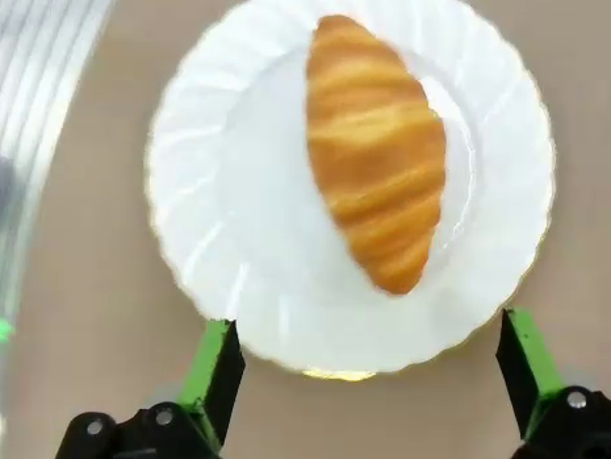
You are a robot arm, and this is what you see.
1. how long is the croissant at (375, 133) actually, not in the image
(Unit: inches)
4.9
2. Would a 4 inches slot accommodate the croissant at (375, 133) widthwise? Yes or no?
yes
